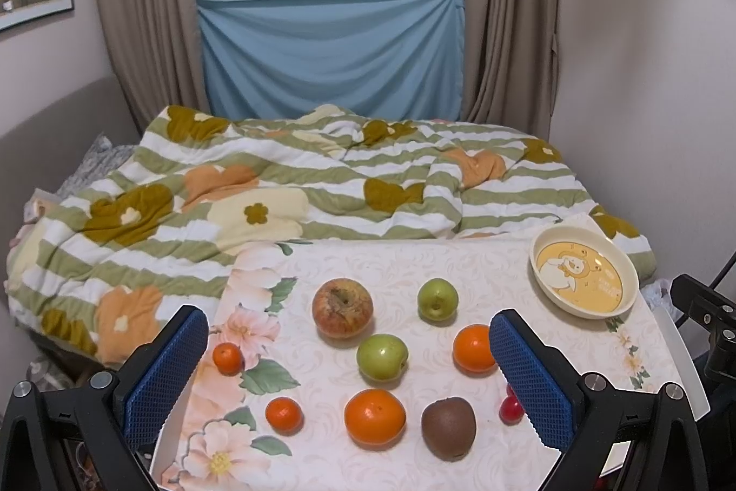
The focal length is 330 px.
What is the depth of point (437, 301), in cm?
38.0
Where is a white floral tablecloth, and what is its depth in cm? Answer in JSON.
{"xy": [353, 473], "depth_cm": 25.1}
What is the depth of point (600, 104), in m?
0.958
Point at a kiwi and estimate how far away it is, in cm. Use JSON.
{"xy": [449, 427], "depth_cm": 25.3}
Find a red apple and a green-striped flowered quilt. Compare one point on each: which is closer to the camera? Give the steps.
Red apple: pixel (342, 306), depth ≈ 36.2 cm
Green-striped flowered quilt: pixel (299, 197), depth ≈ 90.8 cm
Compare the depths: 36.2 < 90.8
Answer: red apple
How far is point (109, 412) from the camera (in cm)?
5.2
